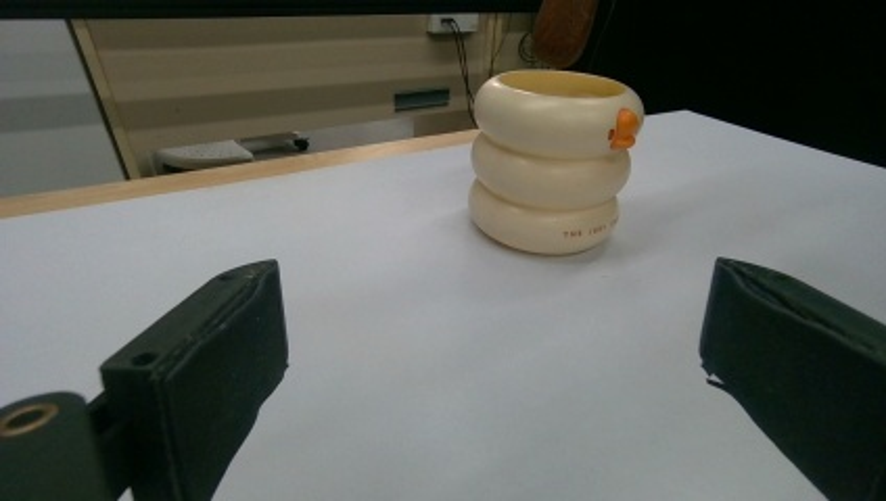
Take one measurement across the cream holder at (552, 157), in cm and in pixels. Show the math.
Actual size ~ 9.5 cm
Opposite edges: (472, 158), (629, 166)
Apparent size = sqrt((629 - 472)**2 + (166 - 158)**2) = 157 px
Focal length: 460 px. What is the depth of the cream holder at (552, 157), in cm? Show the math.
Distance = focal length * actual size / apparent size = 460 * 9.5 / 157 = 27.8 cm
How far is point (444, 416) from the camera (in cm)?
18.7
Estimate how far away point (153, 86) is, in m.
1.16
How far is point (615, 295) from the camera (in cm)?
26.1
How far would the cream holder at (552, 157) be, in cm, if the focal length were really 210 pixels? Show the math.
Distance = focal length * actual size / apparent size = 210 * 9.5 / 157 = 12.7 cm
